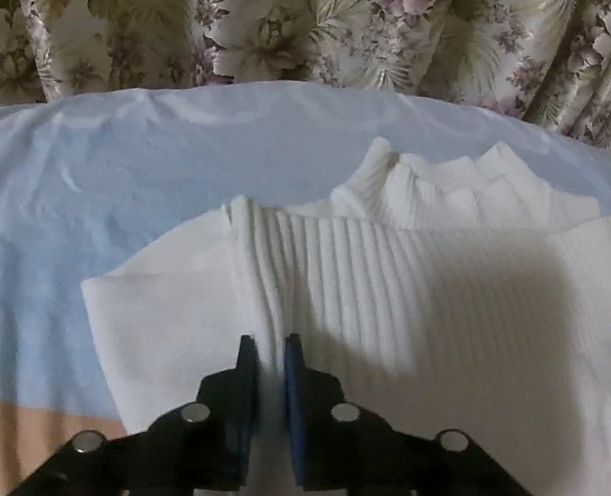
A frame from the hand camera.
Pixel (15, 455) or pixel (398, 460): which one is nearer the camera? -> pixel (398, 460)
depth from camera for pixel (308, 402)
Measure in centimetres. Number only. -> 8.2
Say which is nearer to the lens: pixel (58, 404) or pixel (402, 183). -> pixel (58, 404)
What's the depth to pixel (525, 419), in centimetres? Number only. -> 12.6
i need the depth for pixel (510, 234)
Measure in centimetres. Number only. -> 19.9
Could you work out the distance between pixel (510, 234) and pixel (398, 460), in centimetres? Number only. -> 18.4
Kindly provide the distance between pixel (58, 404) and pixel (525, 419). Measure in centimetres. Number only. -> 20.6
